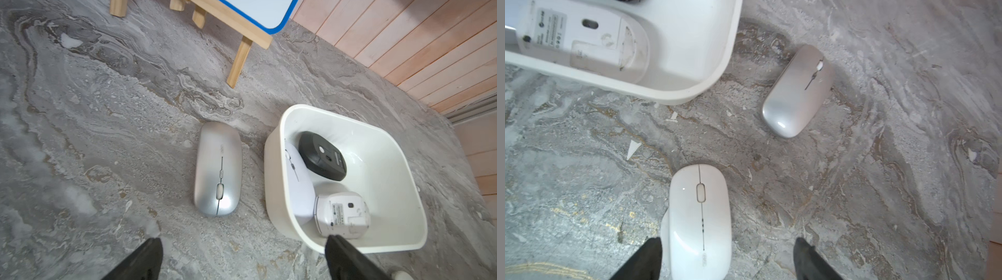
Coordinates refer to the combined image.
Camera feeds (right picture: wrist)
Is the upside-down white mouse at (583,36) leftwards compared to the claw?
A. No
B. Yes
B
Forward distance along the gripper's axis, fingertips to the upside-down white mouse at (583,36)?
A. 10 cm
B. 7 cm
A
